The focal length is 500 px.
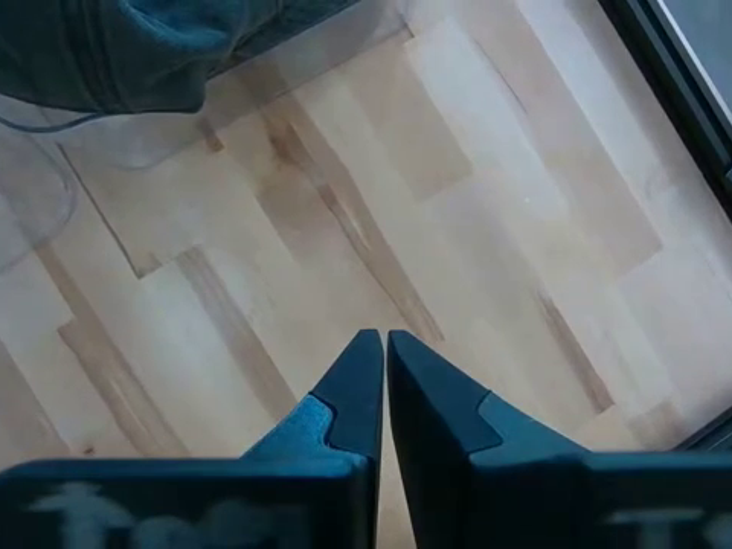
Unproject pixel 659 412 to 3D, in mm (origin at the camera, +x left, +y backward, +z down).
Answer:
(-194, -332, 92)

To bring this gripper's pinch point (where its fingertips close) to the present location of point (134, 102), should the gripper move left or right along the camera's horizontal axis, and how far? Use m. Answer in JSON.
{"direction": "left", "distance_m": 0.096}

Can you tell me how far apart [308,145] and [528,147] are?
5.75 inches

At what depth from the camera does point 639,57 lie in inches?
13.51

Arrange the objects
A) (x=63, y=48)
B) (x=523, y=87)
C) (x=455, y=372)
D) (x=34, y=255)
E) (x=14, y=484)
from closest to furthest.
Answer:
(x=14, y=484) < (x=455, y=372) < (x=63, y=48) < (x=34, y=255) < (x=523, y=87)

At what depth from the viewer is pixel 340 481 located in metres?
0.034

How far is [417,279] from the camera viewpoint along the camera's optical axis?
1.049ft

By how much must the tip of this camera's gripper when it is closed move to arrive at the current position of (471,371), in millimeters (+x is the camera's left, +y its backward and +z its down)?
(-61, -210, 43)

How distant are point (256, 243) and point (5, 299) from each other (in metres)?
0.154

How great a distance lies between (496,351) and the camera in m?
0.322

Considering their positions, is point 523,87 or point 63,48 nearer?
point 63,48

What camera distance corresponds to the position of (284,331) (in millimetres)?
308

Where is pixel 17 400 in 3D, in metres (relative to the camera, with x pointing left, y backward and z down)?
(0.208, -0.286, 0.075)

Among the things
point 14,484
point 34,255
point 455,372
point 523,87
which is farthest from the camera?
point 523,87

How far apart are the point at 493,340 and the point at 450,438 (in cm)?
26.6

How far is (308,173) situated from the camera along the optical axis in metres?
0.316

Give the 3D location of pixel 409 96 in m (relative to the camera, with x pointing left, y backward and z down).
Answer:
(-0.028, -0.327, -0.117)

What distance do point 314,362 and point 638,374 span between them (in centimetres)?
21.4

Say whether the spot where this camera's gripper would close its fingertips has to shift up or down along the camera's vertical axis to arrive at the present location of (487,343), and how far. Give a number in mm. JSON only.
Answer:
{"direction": "down", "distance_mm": 26}

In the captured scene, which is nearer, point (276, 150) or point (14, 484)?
point (14, 484)

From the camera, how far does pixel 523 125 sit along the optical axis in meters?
0.335

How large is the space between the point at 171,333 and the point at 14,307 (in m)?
0.095

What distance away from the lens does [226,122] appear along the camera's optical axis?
0.311 metres

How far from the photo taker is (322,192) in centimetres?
31.6

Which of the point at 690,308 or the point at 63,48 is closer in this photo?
the point at 63,48

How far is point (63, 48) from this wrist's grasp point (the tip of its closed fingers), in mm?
159
